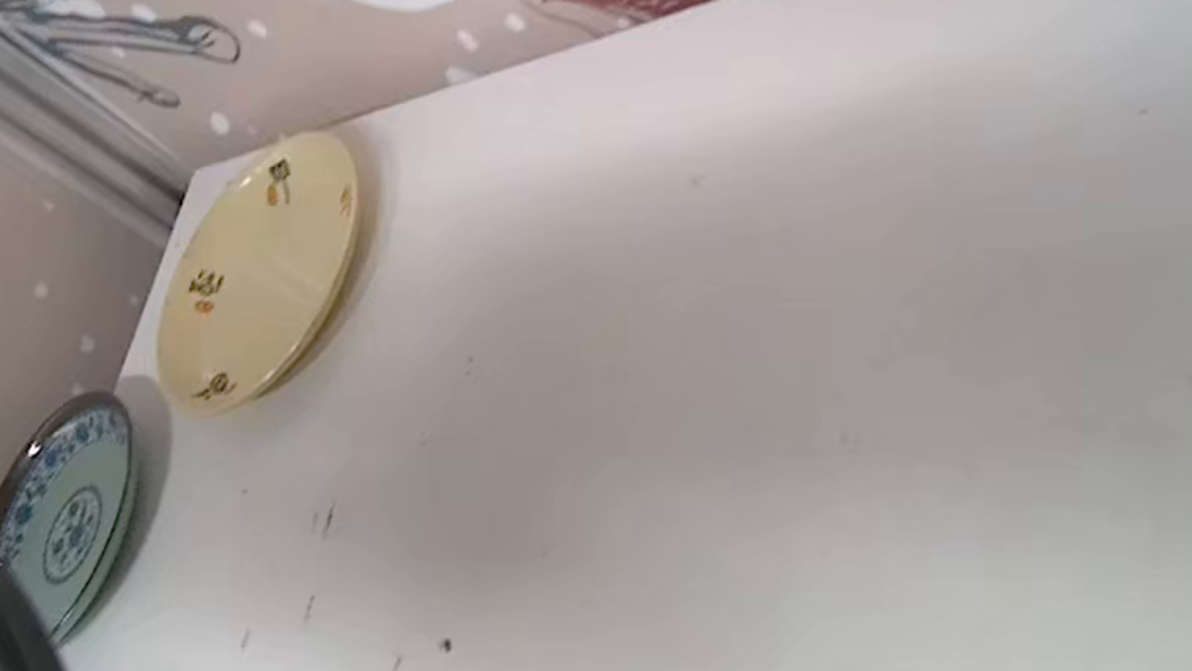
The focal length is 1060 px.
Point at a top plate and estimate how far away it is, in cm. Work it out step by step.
Position in the image: (259, 274)
Edge pixels: (176, 401), (345, 148)
Size in pixels = √((345 − 176)² + (401 − 148)²) = 304 px
Actual size ≈ 15.0 cm
Depth = focal length × actual size ÷ size in pixels = 1060 × 15.0 ÷ 304 = 52.3 cm
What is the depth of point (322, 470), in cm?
47.2
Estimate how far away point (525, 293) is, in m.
0.433
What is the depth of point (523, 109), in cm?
48.0
